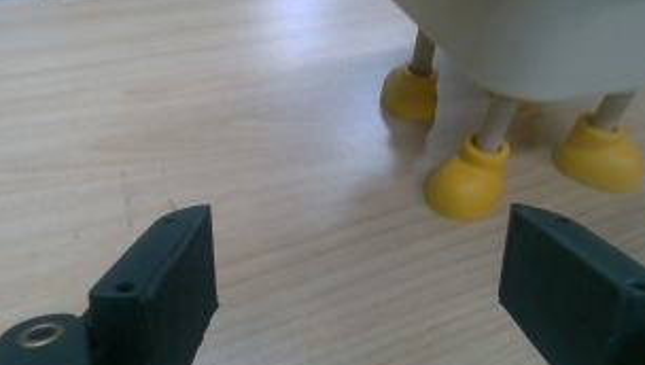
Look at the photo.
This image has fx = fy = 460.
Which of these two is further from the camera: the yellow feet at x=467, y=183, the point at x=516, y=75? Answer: The yellow feet at x=467, y=183
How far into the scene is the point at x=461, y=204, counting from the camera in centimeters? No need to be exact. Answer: 23 cm
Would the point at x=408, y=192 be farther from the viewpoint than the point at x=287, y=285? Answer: Yes
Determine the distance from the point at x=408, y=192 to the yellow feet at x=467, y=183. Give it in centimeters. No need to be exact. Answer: 3 cm
